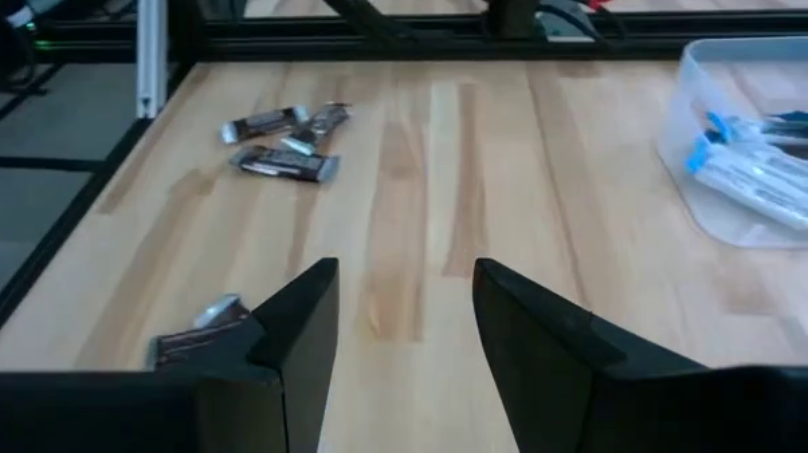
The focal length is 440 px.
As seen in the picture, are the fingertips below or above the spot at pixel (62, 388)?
above
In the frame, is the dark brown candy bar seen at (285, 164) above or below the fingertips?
above
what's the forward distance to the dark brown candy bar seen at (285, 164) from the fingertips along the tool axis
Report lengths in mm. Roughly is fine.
259
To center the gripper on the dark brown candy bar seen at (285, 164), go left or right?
left
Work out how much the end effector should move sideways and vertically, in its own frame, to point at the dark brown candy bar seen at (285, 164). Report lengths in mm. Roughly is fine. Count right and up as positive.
-87, -37
